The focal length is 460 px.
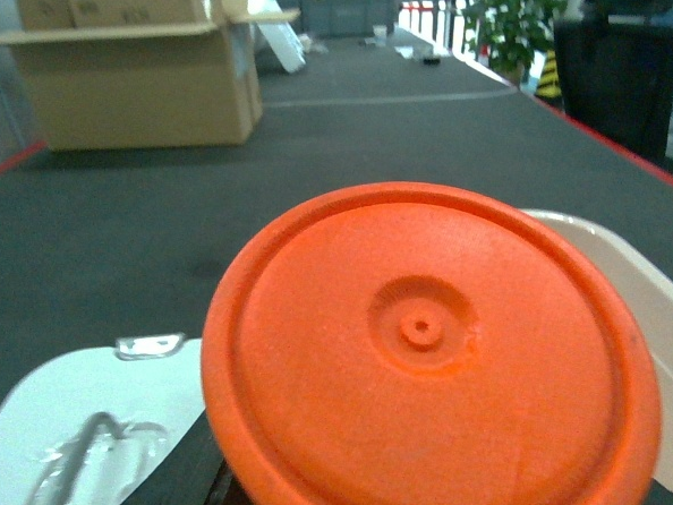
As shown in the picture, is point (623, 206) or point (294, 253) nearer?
point (294, 253)

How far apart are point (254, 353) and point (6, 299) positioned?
2.114ft

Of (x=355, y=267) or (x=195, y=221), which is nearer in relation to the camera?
(x=355, y=267)

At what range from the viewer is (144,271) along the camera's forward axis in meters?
0.60

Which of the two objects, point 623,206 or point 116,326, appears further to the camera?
point 623,206

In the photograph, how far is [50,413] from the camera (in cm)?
40.3

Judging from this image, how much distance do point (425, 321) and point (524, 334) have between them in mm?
14

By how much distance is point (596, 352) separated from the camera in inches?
2.39

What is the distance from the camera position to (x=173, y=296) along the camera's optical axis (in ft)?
1.82

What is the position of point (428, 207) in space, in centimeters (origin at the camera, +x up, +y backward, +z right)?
(0.7, -6.9, 1.4)

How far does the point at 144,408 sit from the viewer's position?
0.40 meters

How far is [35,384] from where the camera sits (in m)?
0.42

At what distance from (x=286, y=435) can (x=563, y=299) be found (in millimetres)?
43

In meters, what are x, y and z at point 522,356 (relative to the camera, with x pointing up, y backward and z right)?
(-0.014, -0.062, 0.025)

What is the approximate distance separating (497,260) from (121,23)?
3.546 feet

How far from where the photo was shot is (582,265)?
0.213 ft

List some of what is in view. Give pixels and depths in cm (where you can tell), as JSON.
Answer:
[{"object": "brown cardboard carton", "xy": [136, 84]}, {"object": "capacitor", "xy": [429, 354], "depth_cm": 6.3}, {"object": "white lid", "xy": [79, 400], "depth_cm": 41.7}]

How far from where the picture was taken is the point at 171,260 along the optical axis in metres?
0.62
